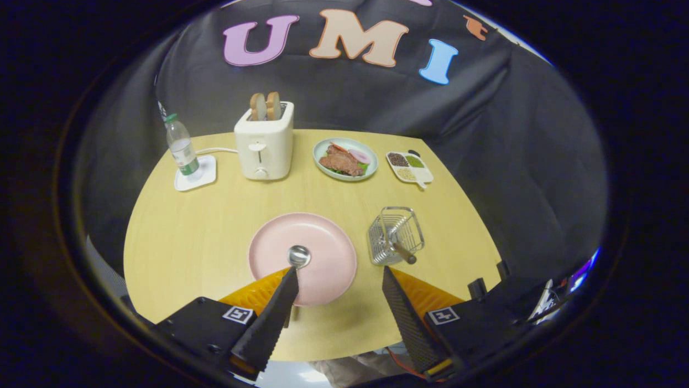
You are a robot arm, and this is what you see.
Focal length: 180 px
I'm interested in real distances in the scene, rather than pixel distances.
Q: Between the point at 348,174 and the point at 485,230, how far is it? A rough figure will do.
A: about 0.54 meters
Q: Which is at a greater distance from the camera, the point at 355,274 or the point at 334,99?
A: the point at 334,99
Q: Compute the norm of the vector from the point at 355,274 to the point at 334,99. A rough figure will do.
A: about 0.72 meters
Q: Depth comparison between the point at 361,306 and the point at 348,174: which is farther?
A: the point at 348,174
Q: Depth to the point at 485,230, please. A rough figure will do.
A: about 0.49 meters
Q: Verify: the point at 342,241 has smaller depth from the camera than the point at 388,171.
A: yep
